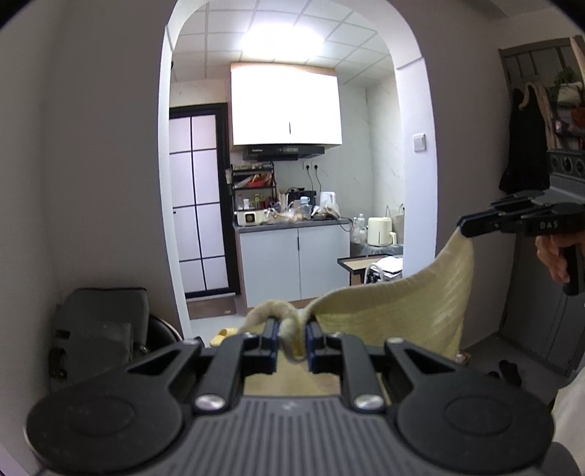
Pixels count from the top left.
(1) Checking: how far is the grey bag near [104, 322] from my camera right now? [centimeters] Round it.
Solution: 64 centimeters
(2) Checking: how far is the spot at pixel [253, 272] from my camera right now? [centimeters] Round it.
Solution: 221 centimeters
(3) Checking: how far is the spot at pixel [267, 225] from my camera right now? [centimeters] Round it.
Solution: 213 centimeters
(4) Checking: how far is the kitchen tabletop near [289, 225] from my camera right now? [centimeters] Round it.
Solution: 216 centimeters
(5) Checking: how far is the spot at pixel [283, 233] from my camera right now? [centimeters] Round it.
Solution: 219 centimeters
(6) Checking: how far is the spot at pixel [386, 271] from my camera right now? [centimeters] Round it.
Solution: 143 centimeters
